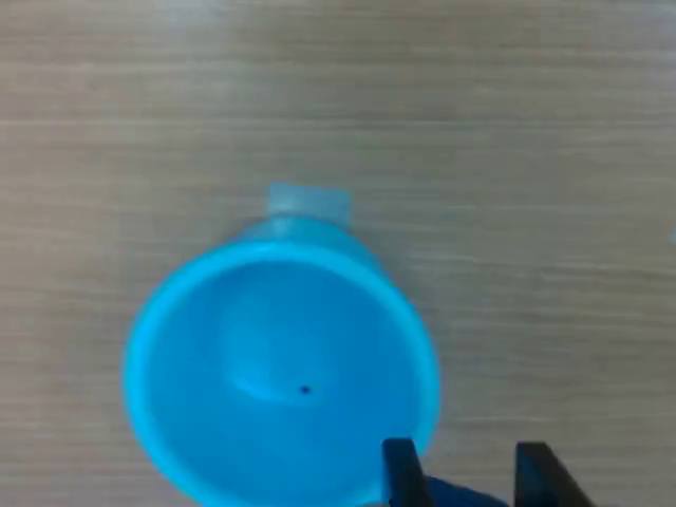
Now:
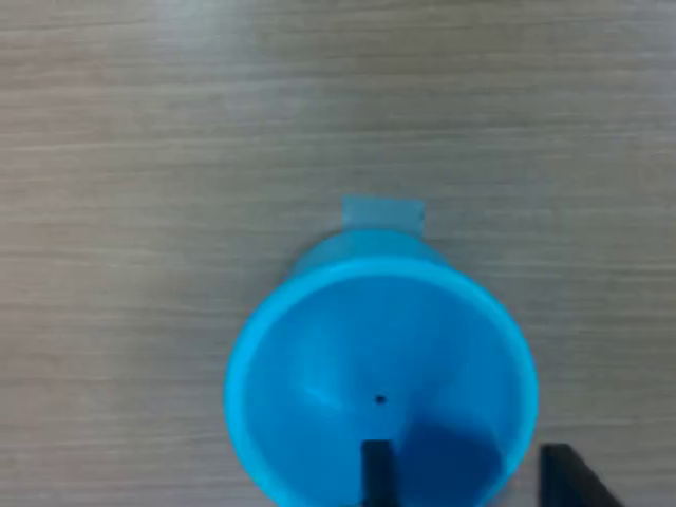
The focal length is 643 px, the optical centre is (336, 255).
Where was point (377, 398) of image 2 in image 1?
[301, 389]
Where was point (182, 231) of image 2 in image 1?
[106, 215]
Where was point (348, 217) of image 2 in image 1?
[273, 205]
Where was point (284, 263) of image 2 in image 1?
[210, 250]
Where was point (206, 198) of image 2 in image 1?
[131, 182]
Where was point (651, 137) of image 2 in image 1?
[573, 136]
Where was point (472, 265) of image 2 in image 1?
[397, 258]
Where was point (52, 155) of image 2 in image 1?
out of view
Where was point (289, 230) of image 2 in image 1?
[215, 217]
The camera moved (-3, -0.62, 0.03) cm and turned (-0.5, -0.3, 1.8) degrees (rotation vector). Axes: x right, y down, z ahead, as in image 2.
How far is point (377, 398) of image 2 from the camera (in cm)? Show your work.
In image 1: (301, 389)
Lens distortion: small
Corrected for the turn = (301, 389) rotated by (0.5, 0.3, -1.8) degrees = (309, 384)
Disparity in x = 309 - 377 = -68 px
Pixels from centre = 309 - 336 = -27 px
Depth = (focal length · move right - pixels from centre · move ahead) / disparity = (643 · (-3) - (-27) · 0.03) / (-68) = (-1929 - (-0.81)) / (-68) = -1928.19 / (-68) = 28.4 cm
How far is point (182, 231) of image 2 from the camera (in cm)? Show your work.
In image 1: (106, 215)
Lens distortion: small
Corrected for the turn = (106, 215) rotated by (0.5, 0.3, -1.8) degrees = (108, 217)
Disparity in x = 108 - 182 = -74 px
Pixels from centre = 108 - 336 = -228 px
Depth = (focal length · move right - pixels from centre · move ahead) / disparity = (643 · (-3) - (-228) · 0.03) / (-74) = (-1929 - (-6.84)) / (-74) = -1922.16 / (-74) = 26.0 cm
